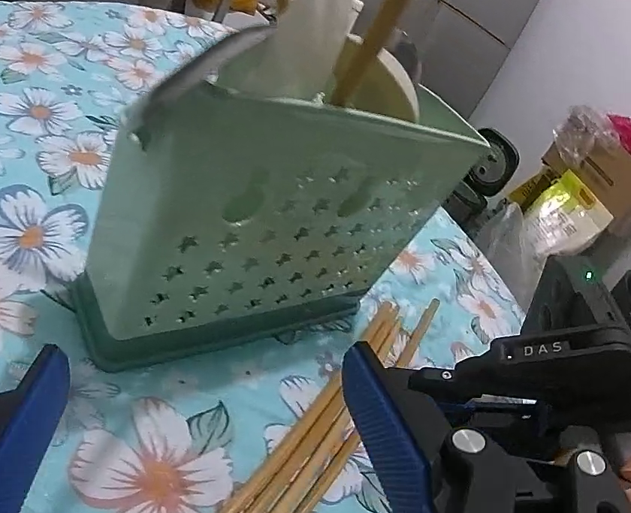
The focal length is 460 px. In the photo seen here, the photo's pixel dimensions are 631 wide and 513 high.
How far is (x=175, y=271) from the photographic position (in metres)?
0.166

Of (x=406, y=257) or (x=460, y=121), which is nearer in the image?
(x=460, y=121)

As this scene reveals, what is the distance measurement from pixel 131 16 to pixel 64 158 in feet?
0.953

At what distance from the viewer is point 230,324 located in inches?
8.82

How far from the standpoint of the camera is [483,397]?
0.257m

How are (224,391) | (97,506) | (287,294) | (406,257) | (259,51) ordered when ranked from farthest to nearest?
(406,257) → (287,294) → (224,391) → (97,506) → (259,51)

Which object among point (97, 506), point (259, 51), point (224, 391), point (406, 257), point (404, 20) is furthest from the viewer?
point (404, 20)

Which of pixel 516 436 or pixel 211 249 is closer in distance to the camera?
pixel 211 249

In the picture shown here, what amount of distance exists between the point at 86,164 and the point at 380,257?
0.194 metres

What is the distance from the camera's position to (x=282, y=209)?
0.574 ft

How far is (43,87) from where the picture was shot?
303mm

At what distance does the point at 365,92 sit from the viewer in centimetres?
17.5

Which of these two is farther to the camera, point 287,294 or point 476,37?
point 476,37

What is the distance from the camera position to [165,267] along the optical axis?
0.160 meters

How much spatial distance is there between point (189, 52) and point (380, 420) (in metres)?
0.495

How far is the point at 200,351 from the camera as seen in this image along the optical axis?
217 millimetres

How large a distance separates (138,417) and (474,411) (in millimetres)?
189

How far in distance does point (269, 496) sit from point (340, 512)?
38mm

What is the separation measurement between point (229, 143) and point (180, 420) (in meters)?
0.123

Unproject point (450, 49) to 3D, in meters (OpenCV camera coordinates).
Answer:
(0.674, -0.937, 1.951)

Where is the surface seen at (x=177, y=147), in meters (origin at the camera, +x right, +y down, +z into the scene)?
(-0.038, -0.031, 0.124)

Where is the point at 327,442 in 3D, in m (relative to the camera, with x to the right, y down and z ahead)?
(0.009, 0.091, 0.216)

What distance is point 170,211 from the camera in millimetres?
139
